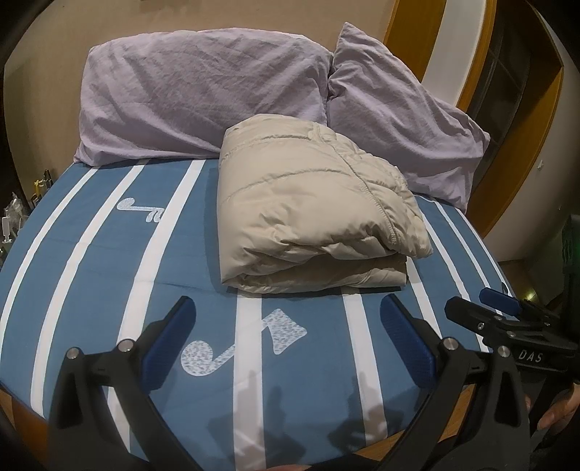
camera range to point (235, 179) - 9.8 in
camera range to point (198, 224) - 11.9 in
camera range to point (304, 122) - 12.9 in
